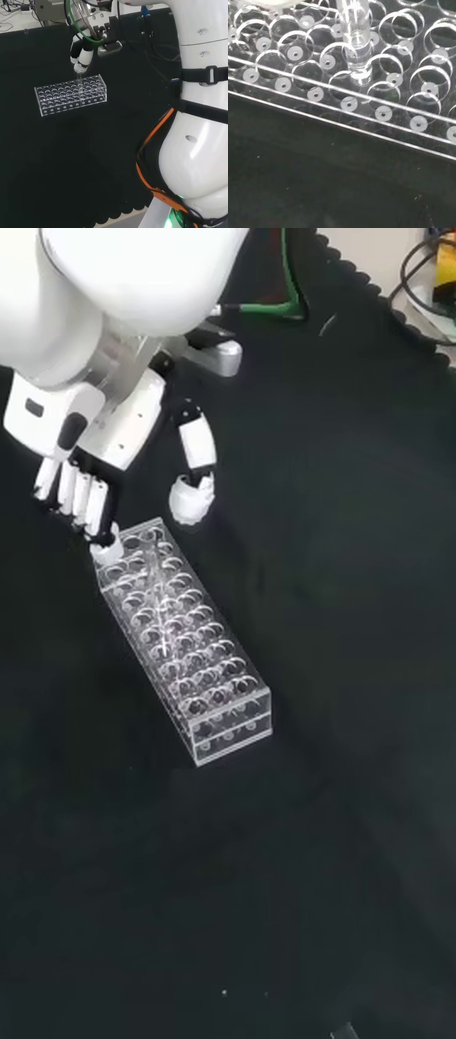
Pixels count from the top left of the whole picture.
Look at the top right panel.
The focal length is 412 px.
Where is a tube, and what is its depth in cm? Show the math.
Position in the image: (353, 28)
Edge pixels: (342, 34), (370, 30)
Size in pixels = sqrt((370 - 342)^2 + (34 - 30)^2) = 28 px
Actual size ≈ 1.6 cm
Depth = focal length * actual size / size in pixels = 412 * 1.6 / 28 = 23.5 cm
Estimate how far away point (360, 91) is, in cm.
27.6
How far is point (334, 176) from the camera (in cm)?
26.6
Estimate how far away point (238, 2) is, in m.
0.300
